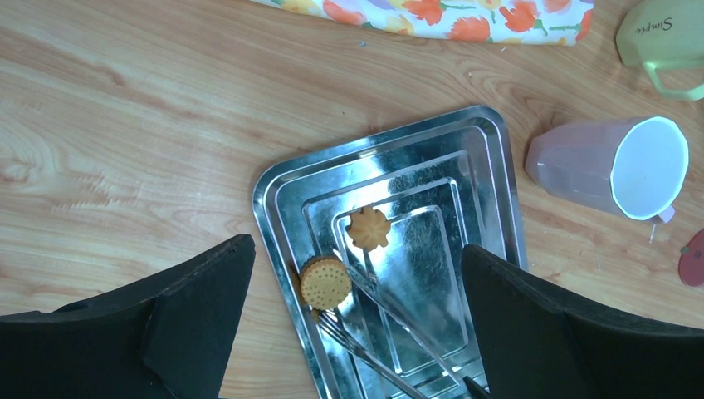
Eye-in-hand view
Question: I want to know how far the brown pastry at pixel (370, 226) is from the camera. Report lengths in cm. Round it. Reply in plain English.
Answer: The camera is 34 cm from the brown pastry at pixel (370, 226).

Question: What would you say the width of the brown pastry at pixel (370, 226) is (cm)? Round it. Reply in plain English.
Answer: I'd say 4 cm.

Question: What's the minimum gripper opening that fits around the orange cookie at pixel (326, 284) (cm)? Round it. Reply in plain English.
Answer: It's about 5 cm across.

